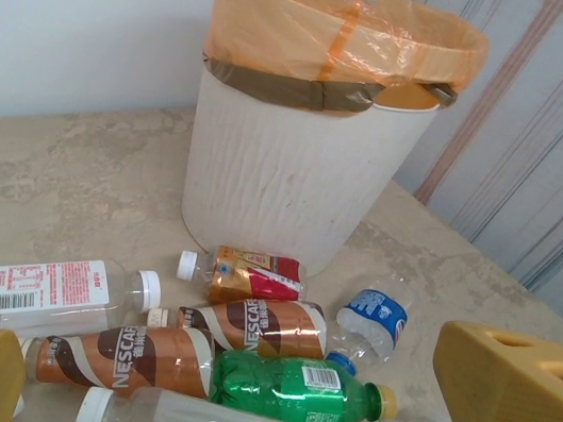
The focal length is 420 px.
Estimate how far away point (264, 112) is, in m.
0.364
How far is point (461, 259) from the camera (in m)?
0.623
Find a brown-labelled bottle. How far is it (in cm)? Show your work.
Location: (231, 274)
Edges: (177, 275), (304, 272)
Apparent span = √((304 − 177)² + (275 − 272)²) = 127 px
Physical span ≈ 13.3 cm
Distance = focal length × physical span / apparent span = 420 × 13.3 / 127 = 44.0 cm
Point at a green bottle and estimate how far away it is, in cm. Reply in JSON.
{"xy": [307, 392], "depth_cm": 32.7}
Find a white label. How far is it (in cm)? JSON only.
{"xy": [26, 288], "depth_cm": 35.0}
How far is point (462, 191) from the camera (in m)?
0.733
